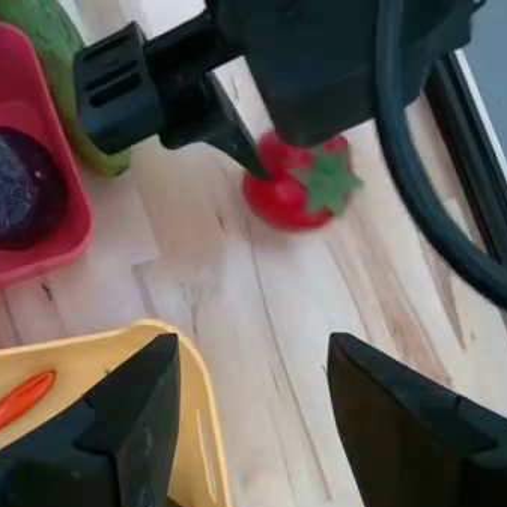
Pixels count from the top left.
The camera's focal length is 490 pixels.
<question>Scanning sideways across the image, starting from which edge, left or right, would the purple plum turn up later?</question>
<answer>right</answer>
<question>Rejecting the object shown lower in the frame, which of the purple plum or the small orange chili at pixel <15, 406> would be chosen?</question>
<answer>the purple plum</answer>
